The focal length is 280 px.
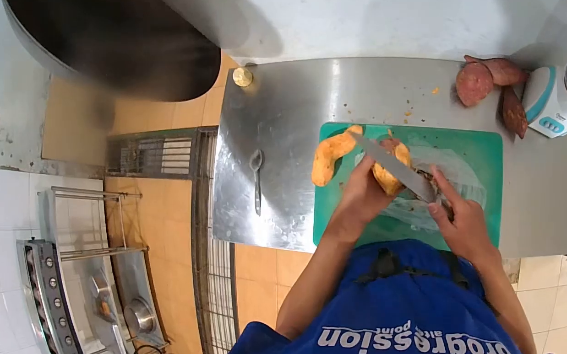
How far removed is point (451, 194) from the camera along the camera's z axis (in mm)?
387

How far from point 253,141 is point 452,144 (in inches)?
20.10

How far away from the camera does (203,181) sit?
181.2cm

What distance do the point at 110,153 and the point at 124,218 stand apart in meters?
0.86

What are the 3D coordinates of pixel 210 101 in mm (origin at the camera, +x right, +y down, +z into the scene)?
(-522, -505, 1853)

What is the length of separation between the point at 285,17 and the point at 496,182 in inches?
23.87

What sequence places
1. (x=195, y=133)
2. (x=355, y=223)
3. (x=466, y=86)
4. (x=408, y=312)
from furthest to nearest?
(x=195, y=133) > (x=466, y=86) > (x=355, y=223) > (x=408, y=312)

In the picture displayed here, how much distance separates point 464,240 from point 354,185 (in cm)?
20.1

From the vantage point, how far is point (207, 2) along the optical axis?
0.49 metres

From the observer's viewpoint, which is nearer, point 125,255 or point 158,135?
point 125,255

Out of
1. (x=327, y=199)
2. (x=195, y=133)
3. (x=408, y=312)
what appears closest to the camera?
(x=408, y=312)

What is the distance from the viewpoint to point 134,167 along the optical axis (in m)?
2.35

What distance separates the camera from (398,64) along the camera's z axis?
4.837 ft

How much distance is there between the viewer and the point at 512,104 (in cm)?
48.0

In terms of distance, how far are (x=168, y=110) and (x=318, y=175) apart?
176.6 centimetres

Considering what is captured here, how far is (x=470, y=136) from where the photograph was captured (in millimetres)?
541

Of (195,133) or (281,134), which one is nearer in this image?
(281,134)

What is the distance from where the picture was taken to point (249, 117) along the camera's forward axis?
0.77 m

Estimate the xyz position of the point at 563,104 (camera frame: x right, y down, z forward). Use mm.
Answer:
(563, -161, 348)

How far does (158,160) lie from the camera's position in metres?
2.21

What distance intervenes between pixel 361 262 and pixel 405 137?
324 mm

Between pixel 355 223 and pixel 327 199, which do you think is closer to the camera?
pixel 355 223

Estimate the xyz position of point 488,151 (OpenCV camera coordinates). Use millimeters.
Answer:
(466, -61, 521)
